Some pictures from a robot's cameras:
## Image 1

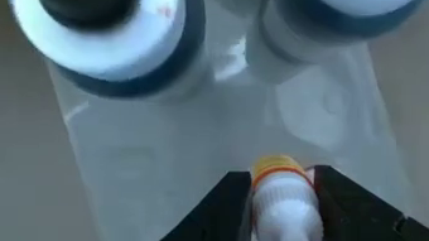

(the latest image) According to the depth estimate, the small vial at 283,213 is 83 mm from the camera.
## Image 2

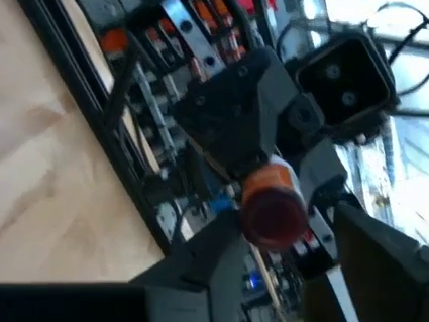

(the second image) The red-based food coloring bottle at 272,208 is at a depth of 91 mm.
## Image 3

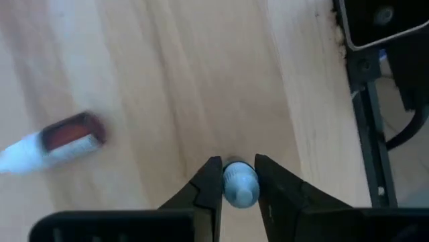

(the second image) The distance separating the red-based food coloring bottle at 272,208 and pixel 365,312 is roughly 36 mm.
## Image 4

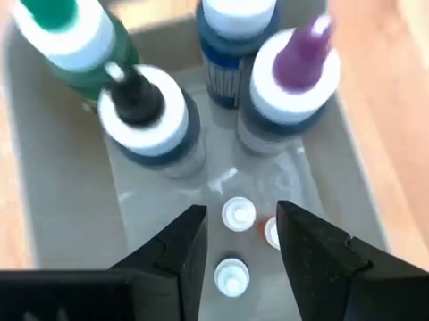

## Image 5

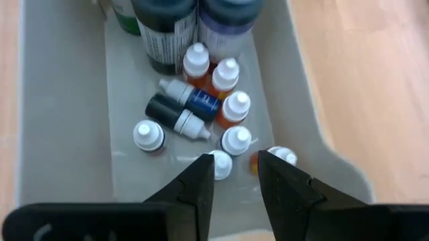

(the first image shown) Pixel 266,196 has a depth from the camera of 89 mm.
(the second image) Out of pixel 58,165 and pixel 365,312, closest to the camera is pixel 365,312.
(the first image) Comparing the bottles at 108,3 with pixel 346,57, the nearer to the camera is the bottles at 108,3.
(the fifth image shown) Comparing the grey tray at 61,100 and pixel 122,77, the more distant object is pixel 122,77.
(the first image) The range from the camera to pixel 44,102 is 157 mm.
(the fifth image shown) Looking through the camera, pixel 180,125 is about 150 mm away.
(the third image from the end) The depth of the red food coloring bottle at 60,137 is 96 mm.
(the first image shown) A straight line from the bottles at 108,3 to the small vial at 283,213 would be 52 mm long.
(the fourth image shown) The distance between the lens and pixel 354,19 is 201 mm.
